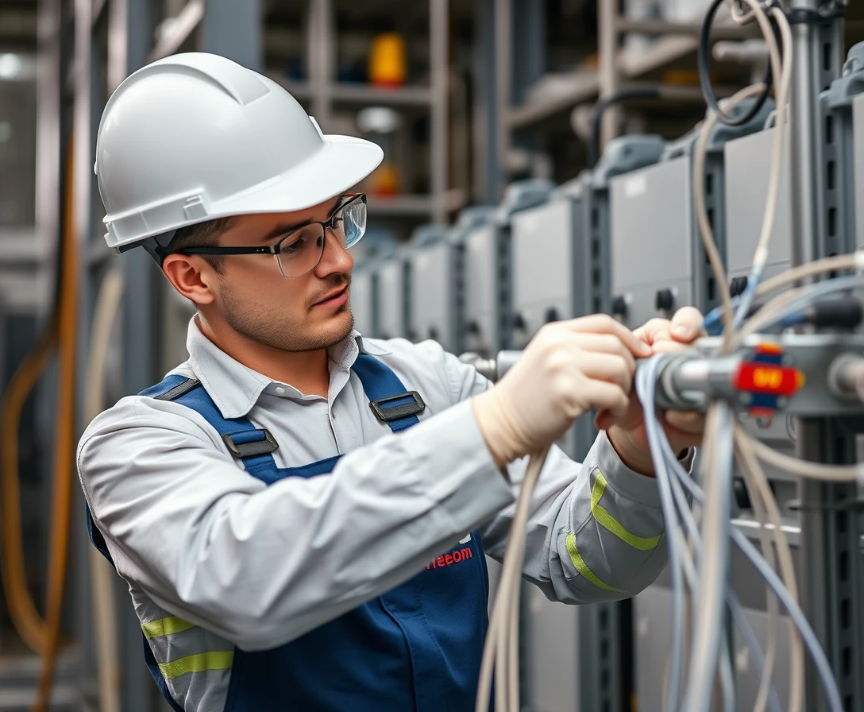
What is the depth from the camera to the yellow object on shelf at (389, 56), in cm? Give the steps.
Edge pixels: (387, 32), (387, 86)
Actual span across the view ≈ 24.4 cm
Span in pixels = 86 − 32 = 54 px
Focal length ≈ 1010 px
Distance from the camera = focal length × actual span / span in pixels = 1010 × 24.4 / 54 = 456.4 cm
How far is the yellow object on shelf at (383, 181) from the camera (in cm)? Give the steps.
Edge pixels: (385, 161), (385, 196)
Actual span across the view ≈ 16.3 cm
Span in pixels = 196 − 161 = 35 px
Distance from the camera = focal length × actual span / span in pixels = 1010 × 16.3 / 35 = 470.4 cm
